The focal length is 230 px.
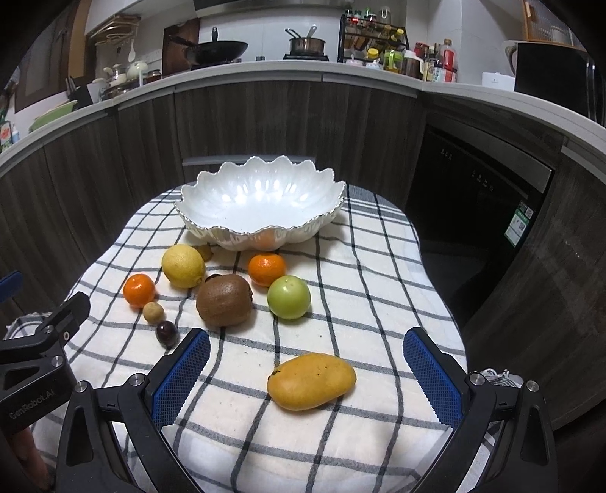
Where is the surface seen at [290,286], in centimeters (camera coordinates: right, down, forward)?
(-1.5, 2.8, 24.2)

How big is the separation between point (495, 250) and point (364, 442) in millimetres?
463

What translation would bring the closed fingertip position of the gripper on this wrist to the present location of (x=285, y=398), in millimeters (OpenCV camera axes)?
(-16, 73, 31)

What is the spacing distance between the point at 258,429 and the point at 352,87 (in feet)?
3.133

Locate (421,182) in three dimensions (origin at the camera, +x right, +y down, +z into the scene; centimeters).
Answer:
(44.1, -28.7, 77.3)

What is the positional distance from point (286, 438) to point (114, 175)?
1.283 metres

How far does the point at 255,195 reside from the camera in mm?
466

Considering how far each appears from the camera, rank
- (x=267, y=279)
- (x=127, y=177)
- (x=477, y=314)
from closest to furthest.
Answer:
(x=267, y=279)
(x=477, y=314)
(x=127, y=177)

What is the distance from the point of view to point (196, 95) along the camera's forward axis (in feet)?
2.277

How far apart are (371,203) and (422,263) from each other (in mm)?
192

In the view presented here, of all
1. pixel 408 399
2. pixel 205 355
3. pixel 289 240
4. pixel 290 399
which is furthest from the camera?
pixel 289 240

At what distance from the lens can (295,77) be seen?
2.175 feet

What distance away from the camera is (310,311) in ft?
0.880

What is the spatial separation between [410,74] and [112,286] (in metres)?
1.347

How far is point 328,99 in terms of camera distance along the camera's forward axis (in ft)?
2.350

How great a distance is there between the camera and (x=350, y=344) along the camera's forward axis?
0.235 metres

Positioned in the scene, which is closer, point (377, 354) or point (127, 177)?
point (377, 354)

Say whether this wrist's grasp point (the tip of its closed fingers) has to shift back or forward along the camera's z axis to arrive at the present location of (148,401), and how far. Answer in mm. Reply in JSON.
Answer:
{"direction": "back", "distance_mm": 76}

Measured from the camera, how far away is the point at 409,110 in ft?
2.309

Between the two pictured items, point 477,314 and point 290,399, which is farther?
point 477,314

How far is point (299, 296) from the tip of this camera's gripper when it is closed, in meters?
0.110

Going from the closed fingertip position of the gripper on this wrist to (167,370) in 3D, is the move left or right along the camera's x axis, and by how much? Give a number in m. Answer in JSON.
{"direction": "left", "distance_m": 0.052}

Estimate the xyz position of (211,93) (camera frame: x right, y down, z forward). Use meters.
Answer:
(-0.364, -0.649, 0.694)

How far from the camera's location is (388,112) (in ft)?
2.373

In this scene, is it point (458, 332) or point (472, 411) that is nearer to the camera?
point (472, 411)

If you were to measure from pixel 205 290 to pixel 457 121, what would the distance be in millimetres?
738

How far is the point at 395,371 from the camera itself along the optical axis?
20.9 cm
